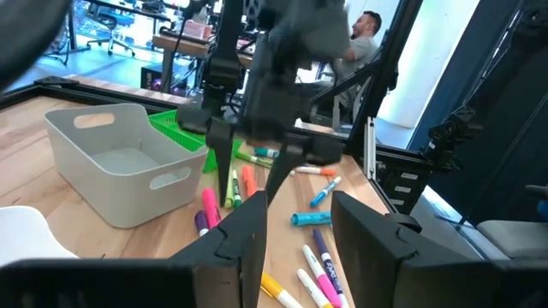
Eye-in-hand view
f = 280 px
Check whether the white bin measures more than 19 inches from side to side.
no
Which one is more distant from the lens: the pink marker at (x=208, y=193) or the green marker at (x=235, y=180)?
the green marker
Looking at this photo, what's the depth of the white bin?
18.1 inches
